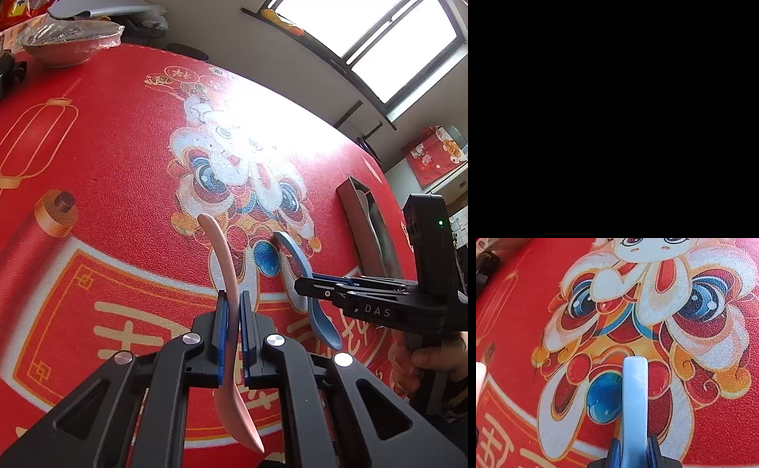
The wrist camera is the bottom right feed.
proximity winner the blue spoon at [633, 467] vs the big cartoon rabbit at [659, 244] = blue spoon
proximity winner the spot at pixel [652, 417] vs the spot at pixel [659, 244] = spot at pixel [652, 417]
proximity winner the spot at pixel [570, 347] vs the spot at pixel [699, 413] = spot at pixel [699, 413]
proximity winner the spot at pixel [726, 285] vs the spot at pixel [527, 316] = spot at pixel [726, 285]
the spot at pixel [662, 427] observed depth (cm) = 12.1
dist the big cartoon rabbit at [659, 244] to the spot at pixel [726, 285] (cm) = 9.5
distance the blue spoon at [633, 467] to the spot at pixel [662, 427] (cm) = 3.3
